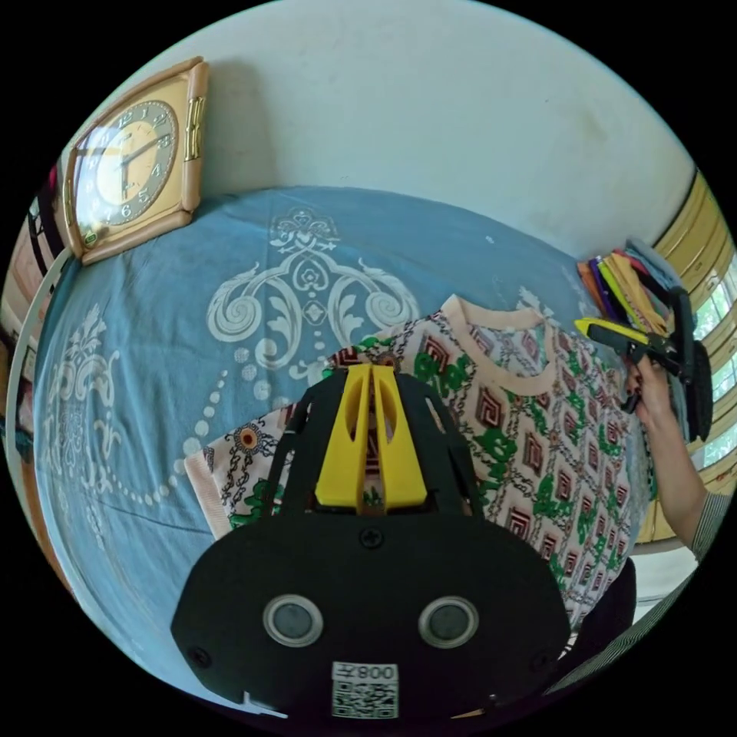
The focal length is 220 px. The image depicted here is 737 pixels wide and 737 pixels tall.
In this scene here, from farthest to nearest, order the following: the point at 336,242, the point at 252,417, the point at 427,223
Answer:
the point at 427,223
the point at 336,242
the point at 252,417

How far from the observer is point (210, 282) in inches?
9.67

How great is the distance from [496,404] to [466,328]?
114mm

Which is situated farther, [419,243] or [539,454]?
[419,243]

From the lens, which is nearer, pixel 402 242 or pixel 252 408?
pixel 252 408

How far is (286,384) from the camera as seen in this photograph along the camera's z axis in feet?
0.72

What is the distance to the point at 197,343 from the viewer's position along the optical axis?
21.1 cm

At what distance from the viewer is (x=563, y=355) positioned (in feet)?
1.11

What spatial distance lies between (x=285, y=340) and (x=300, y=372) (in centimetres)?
4.5

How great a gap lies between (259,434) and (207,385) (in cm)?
9.0

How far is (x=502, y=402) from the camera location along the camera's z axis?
0.26 m

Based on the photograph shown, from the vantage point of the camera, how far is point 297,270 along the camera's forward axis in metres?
0.28

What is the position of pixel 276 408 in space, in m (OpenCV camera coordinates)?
(-0.098, 0.036, 0.206)

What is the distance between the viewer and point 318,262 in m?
0.29

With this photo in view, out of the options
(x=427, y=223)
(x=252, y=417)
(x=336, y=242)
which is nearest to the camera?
(x=252, y=417)

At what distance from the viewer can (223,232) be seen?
287 millimetres

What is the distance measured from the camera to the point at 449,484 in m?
0.06

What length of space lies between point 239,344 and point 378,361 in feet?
0.54

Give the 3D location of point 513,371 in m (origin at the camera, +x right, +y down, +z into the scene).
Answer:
(0.216, -0.002, 0.287)

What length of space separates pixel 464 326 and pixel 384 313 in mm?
118

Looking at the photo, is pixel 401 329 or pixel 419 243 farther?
pixel 419 243

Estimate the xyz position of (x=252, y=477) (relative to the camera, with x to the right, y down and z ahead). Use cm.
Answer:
(-10.9, 9.5, 16.5)

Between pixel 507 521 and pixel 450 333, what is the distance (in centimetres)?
25.9
